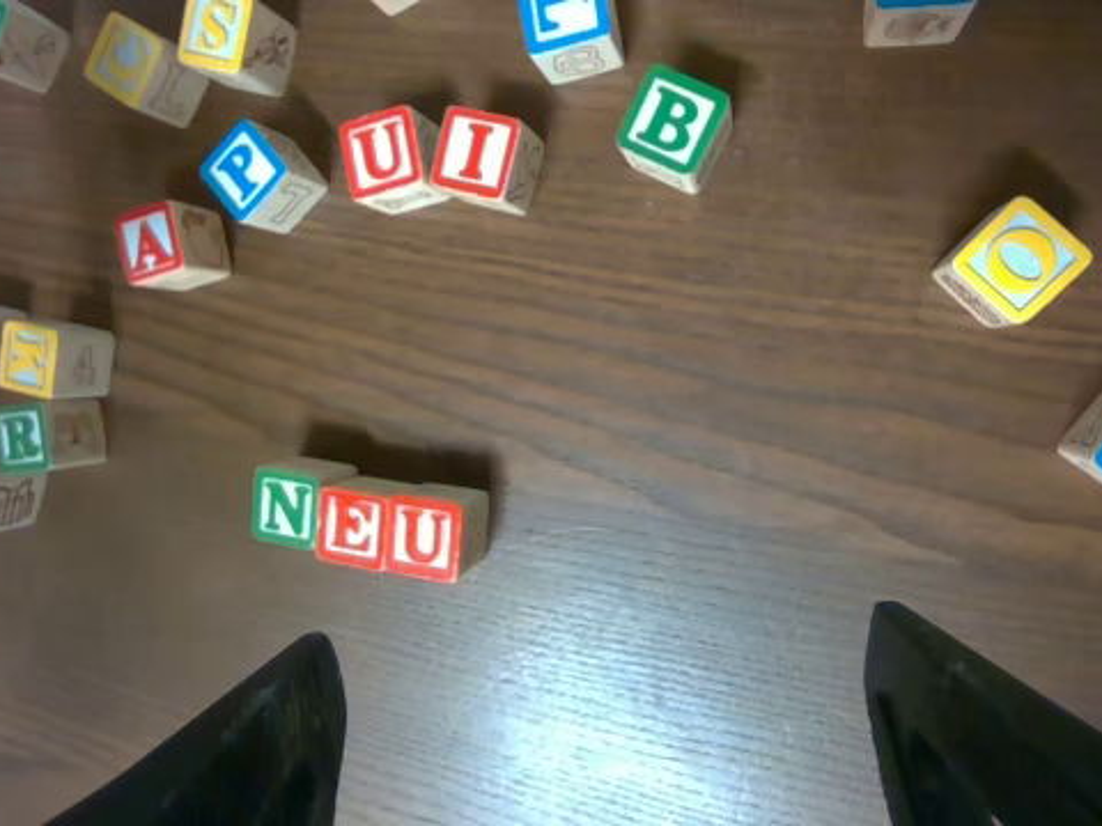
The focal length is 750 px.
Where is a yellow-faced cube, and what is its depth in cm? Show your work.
Pixel: (1018, 260)
Edge pixels: (976, 228), (1049, 301)
Span in pixels = √((1049 − 976)² + (301 − 228)²) = 103 px
Actual span ≈ 3.2 cm
Depth = focal length × actual span / span in pixels = 750 × 3.2 / 103 = 23.3 cm
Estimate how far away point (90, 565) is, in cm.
36.1
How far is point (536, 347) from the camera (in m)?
0.299
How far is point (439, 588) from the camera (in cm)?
31.7
